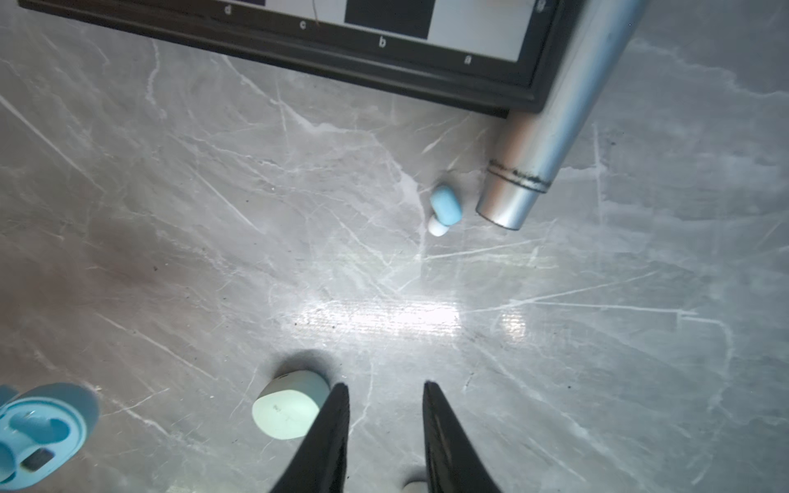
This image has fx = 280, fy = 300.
Query: Which way along the left-right axis of the frame is the loose earbud near (444,209) from the hand?
Result: right
Query: Moving forward 40 mm, would the gripper's fingertips stop short of the loose earbud near (444,209)? True or false?
Result: true
Query: Horizontally speaking, does the microphone near (533,162) need to move left or right to be in the middle of the image?
Result: left
Query: Which way in the image should the gripper move, vertically, to back off from the microphone near (533,162)? Reply with up or down.
Result: down
